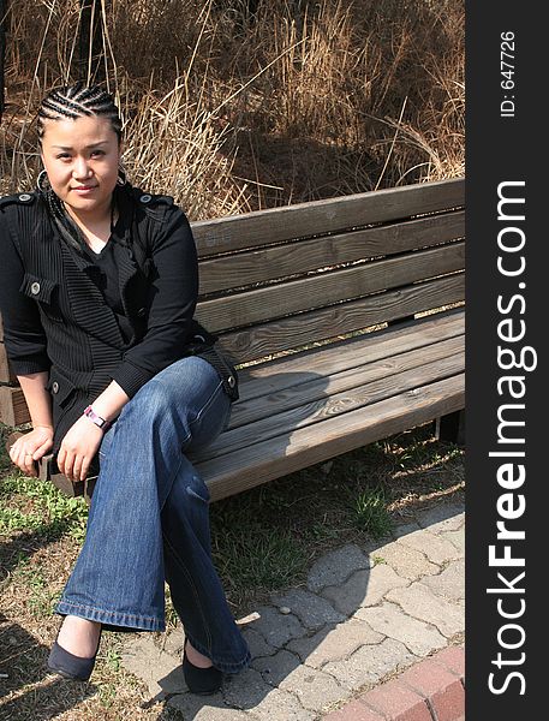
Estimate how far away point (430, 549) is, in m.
3.783
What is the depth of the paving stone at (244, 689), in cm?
295.3
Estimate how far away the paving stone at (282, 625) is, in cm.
325.2
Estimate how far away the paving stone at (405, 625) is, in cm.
328.5
